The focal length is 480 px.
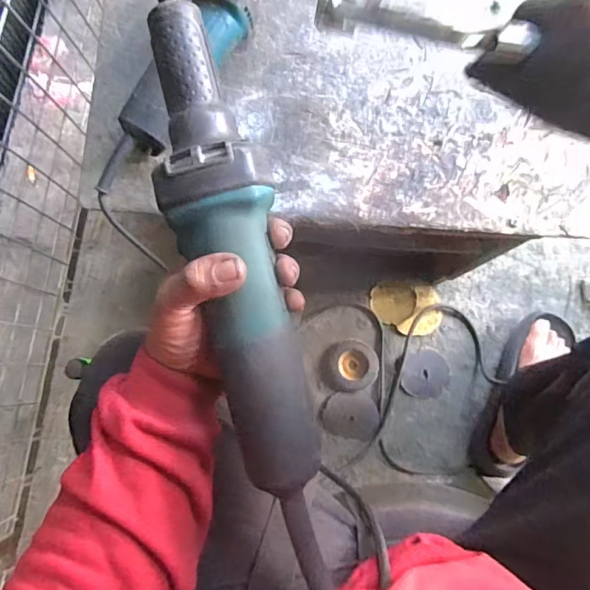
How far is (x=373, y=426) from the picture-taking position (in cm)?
89.5

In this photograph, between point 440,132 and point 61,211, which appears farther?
point 61,211

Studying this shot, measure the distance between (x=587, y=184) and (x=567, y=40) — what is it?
10.48 inches

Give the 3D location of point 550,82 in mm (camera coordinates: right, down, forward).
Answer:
(160, -133, 288)

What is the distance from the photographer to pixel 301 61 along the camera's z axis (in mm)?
528

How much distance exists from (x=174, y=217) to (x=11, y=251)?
50.8 centimetres

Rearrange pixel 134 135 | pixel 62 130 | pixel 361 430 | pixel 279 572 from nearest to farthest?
pixel 279 572, pixel 134 135, pixel 62 130, pixel 361 430

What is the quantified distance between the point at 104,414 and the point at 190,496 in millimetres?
86

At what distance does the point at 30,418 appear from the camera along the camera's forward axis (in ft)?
2.591

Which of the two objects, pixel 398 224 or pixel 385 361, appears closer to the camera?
pixel 398 224

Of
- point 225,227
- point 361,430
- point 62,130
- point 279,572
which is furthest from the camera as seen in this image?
point 361,430

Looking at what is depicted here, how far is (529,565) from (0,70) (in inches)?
31.77

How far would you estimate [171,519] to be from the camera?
350 mm

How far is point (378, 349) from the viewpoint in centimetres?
91.5

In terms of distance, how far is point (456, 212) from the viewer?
0.502 m

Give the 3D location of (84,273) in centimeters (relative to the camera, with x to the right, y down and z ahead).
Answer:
(-43.0, -4.7, 98.4)

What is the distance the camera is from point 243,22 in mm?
497

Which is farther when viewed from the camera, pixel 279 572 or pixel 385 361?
pixel 385 361

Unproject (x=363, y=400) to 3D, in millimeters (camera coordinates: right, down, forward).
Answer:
(124, 187, 901)

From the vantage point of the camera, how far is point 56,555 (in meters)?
0.332

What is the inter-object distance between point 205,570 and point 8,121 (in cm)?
60.4

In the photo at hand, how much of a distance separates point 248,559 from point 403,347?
0.580 m

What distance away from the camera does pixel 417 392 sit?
900 mm
